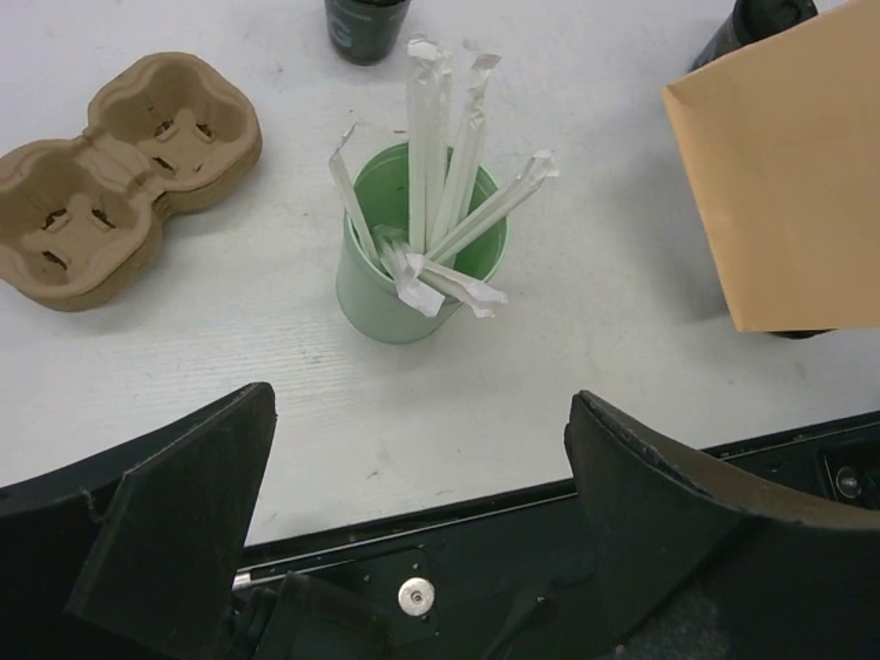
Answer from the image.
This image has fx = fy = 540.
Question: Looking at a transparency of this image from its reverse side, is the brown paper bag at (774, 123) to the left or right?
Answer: Left

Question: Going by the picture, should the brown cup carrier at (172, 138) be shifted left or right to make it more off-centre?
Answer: Left

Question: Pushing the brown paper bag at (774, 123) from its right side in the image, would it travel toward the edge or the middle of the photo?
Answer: The middle

